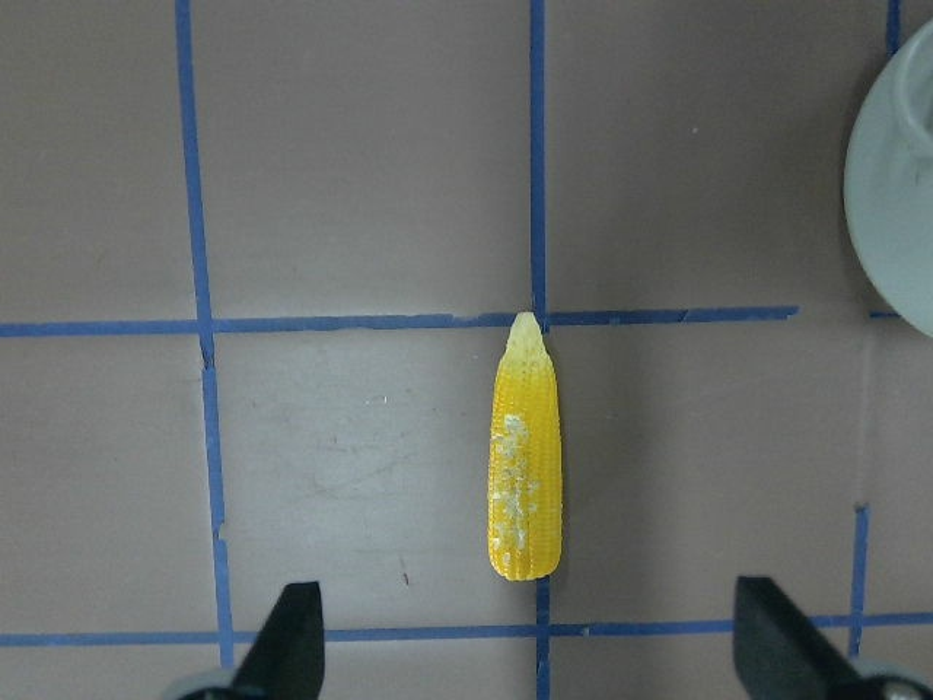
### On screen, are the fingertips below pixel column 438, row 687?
no

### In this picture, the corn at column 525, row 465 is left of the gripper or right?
right

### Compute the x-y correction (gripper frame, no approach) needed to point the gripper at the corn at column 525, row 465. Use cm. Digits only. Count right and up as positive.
[2, -4]

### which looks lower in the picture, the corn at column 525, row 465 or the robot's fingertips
the robot's fingertips

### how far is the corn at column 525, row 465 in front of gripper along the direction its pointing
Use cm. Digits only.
24

